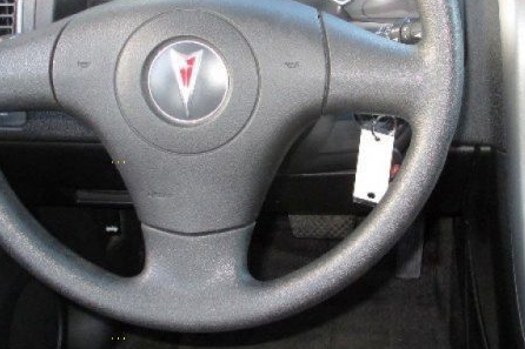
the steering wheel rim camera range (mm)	967
